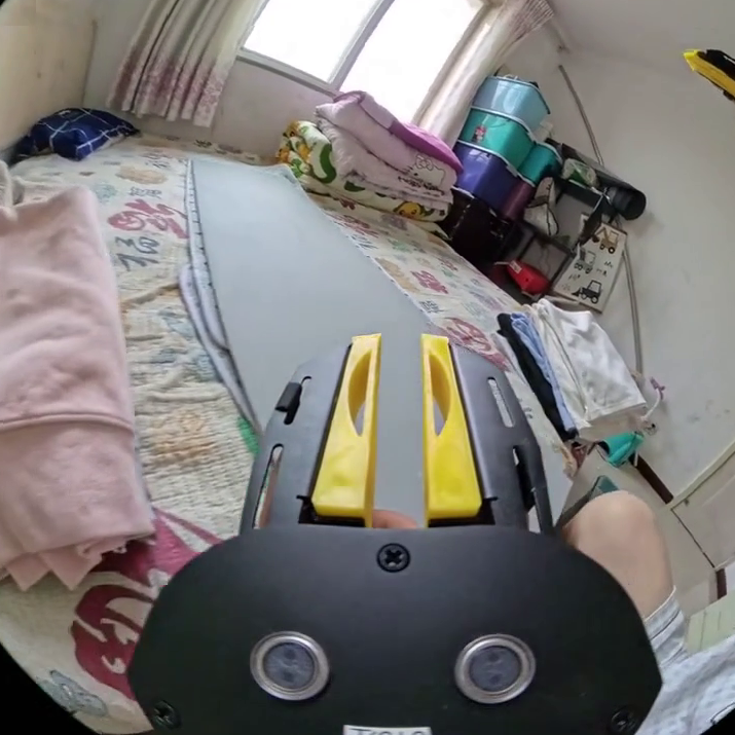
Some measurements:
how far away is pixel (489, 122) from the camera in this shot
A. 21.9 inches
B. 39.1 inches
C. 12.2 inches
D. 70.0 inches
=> D
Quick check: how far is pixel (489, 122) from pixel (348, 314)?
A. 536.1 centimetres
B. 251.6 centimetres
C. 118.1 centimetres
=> B
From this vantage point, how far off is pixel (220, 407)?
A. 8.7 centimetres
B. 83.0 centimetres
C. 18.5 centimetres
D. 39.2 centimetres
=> D
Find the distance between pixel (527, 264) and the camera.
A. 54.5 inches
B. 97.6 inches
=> B
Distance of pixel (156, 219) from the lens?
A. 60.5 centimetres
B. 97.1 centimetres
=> A
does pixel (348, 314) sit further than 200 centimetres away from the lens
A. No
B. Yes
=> A
